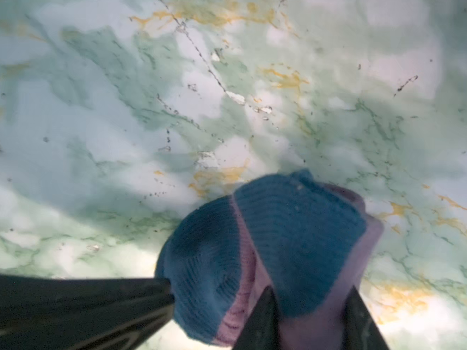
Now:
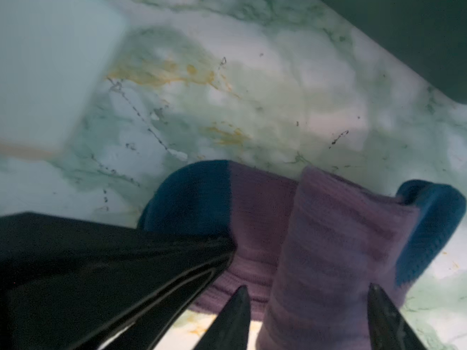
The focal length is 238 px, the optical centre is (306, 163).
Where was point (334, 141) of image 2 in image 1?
[400, 88]
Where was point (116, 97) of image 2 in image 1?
[181, 37]
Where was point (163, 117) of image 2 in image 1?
[223, 58]
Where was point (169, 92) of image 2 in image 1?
[229, 31]
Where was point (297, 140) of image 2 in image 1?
[359, 85]
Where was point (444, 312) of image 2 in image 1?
out of view
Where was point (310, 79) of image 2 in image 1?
[377, 15]
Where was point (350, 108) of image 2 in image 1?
[422, 49]
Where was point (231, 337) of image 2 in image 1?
on the gripper
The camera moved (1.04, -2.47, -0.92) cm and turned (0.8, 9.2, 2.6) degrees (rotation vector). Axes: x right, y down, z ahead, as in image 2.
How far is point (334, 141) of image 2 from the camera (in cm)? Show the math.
Same point in image 1: (400, 88)
Lens distortion: small
Without the rotation = (400, 88) rotated by (-0.8, -9.2, -2.6) degrees = (355, 92)
Shift in y = 92 - 141 = -49 px
Pixels from centre = 92 - 163 = -71 px
Depth = (focal length · move down - pixels from centre · move ahead) / shift = (238 · (-2.47) - (-71) · (-0.92)) / (-49) = (-587.86 - 65.32) / (-49) = -653.18 / (-49) = 13.3 cm
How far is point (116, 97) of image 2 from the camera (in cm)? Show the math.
Same point in image 1: (181, 37)
Lens distortion: small, but non-square pixels can throw off triangulation
Estimated depth ≈ 12.1 cm
